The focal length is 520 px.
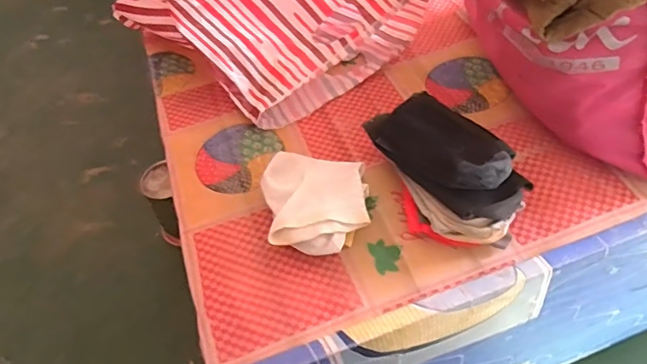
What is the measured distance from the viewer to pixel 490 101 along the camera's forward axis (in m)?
0.660

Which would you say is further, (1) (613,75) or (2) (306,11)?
(2) (306,11)

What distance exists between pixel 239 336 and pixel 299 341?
0.059 meters

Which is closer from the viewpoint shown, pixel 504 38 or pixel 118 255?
pixel 504 38

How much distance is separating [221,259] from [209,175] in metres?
0.118

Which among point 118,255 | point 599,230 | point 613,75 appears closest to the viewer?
point 613,75

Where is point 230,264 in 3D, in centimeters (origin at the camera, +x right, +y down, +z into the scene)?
(-9.8, 8.5, 55.4)

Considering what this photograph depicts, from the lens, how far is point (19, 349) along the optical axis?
104.7cm

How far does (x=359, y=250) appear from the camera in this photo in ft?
1.801

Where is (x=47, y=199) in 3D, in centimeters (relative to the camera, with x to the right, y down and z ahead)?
(-68.1, 3.9, 128.8)

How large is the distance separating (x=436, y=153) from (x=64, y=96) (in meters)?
1.237

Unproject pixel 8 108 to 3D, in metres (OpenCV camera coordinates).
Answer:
(-0.854, -0.201, 1.401)

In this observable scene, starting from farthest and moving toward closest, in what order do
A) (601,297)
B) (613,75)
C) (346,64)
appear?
1. (346,64)
2. (601,297)
3. (613,75)

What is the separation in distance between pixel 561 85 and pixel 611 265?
0.202m

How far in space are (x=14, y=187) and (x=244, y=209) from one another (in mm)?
939

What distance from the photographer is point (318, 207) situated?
54.1 cm

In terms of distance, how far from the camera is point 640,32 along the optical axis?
43.6 centimetres

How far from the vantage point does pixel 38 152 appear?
128.2cm

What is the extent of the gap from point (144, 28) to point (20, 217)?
74.9 centimetres

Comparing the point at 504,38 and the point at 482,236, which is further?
the point at 504,38

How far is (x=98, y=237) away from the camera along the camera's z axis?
117.3 centimetres

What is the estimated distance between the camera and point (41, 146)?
1295mm

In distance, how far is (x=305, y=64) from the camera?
67.7 cm
